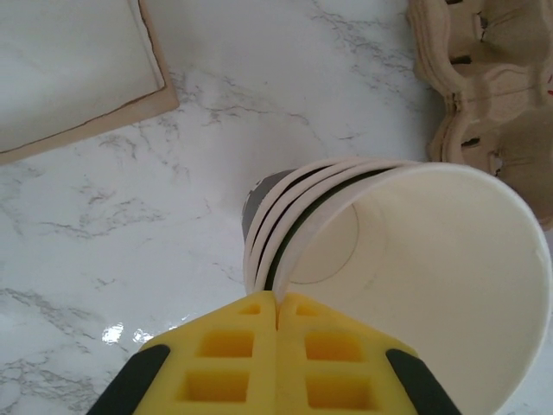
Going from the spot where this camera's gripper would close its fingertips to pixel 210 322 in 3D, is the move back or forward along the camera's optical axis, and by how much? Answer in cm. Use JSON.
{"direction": "back", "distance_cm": 2.2}

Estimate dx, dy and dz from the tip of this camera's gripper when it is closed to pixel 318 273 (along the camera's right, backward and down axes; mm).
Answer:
(20, -70, 3)

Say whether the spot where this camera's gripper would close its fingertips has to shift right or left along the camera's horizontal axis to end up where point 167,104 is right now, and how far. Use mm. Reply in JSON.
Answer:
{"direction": "left", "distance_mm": 71}

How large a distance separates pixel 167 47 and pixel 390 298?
0.22m

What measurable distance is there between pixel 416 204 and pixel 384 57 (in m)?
0.18

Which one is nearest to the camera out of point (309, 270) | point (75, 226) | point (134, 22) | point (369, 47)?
point (309, 270)

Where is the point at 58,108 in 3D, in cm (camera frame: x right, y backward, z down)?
(-13.8, -21.3, -6.2)

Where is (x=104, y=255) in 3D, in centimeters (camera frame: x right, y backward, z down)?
(-12.4, -24.5, 3.6)

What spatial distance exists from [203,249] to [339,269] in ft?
0.41

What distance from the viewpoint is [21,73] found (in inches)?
8.04

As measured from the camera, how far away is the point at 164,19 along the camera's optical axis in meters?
0.23

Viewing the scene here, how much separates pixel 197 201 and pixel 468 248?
7.27 inches

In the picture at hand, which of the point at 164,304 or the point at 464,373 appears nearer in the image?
the point at 464,373

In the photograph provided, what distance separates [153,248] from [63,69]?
0.429 ft

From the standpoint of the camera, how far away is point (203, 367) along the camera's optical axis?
5.8cm

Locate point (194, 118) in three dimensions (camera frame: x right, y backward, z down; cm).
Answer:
(-5.9, -24.6, -6.3)

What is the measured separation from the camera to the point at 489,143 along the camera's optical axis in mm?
276

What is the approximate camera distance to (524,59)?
243mm

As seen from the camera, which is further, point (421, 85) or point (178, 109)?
point (421, 85)

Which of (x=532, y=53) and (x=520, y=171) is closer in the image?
(x=532, y=53)

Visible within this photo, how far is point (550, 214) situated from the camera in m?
0.25

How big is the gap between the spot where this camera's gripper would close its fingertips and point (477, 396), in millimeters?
73

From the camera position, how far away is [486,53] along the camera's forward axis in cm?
26.3

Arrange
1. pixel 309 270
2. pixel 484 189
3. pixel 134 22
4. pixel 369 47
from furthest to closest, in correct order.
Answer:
pixel 369 47 → pixel 134 22 → pixel 309 270 → pixel 484 189

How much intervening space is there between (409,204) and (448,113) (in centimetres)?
13.9

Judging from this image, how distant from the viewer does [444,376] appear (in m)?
0.12

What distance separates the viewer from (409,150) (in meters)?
0.28
